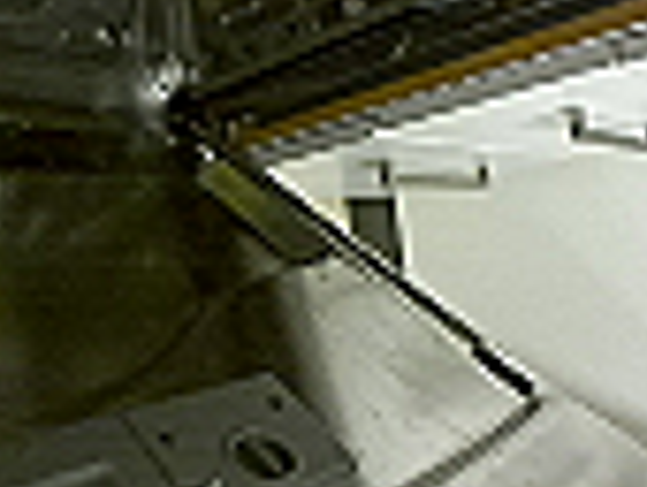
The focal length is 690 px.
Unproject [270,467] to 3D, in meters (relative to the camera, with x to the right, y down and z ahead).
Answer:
(-0.023, 0.097, 0.300)

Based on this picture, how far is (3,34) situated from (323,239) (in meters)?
0.373

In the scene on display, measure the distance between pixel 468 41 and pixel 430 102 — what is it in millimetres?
68

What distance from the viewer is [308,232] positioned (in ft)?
1.980

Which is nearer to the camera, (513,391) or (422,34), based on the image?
(513,391)

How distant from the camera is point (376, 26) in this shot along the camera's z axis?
668 mm

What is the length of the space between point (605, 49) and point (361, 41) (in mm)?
236

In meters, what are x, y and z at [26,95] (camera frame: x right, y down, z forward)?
(-0.288, -0.144, 0.660)

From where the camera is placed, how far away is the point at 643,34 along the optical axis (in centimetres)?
52.6

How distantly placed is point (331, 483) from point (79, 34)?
576 millimetres

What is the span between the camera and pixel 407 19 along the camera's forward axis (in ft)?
2.117

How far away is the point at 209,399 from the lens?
32.4 cm

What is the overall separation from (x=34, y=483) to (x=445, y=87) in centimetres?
50.6

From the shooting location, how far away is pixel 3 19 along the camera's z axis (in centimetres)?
65.8

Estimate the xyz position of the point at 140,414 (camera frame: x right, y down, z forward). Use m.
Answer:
(-0.079, 0.074, 0.299)

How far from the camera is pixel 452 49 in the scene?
62.7 centimetres

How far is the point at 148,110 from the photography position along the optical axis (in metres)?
0.751

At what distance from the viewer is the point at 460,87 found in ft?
2.074

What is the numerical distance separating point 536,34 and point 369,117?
192 mm

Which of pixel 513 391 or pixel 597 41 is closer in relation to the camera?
pixel 513 391
